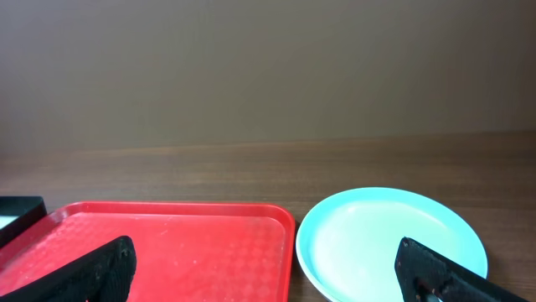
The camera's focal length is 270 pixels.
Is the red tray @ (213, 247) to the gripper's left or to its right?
left
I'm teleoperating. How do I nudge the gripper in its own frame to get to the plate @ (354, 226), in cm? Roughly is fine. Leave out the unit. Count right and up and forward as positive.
(11, -16, 20)
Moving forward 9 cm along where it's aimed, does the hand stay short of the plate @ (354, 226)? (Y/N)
Y
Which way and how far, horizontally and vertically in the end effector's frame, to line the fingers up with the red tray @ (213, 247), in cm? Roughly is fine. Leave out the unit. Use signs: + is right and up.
(-7, -19)
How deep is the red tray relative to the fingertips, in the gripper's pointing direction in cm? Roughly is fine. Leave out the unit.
19
